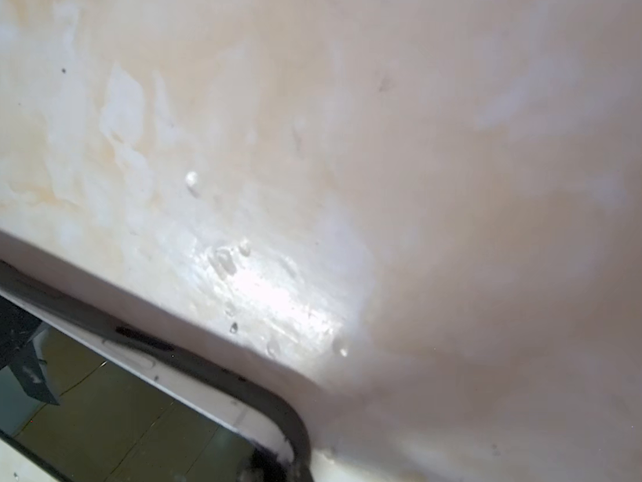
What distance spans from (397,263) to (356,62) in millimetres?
37

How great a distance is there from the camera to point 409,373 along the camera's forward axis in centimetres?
8.7

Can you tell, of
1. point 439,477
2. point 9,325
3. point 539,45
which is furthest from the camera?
point 9,325

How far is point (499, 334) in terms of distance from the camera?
0.261 ft

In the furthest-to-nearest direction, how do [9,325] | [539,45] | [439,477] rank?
[9,325] > [439,477] > [539,45]

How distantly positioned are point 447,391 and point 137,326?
86 mm

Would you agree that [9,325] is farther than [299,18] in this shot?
Yes

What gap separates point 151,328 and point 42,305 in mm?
36

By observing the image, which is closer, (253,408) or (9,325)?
(253,408)

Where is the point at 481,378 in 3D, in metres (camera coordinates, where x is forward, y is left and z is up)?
(0.083, -0.032, -0.026)

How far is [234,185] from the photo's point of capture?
3.50 inches

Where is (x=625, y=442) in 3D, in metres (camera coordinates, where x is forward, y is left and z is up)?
(0.078, -0.055, -0.035)

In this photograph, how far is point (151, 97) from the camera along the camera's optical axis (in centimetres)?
9.0

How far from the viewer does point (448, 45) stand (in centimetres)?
7.0

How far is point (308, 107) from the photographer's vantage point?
0.079 m

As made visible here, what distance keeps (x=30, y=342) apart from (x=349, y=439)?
0.104 meters

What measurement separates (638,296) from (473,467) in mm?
46

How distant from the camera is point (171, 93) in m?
0.088

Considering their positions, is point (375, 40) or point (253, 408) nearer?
point (375, 40)

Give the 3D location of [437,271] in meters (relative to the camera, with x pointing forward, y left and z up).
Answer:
(0.080, -0.022, -0.006)

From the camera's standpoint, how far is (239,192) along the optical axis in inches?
3.50

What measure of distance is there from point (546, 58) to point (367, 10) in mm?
30

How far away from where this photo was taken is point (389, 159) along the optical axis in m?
0.077
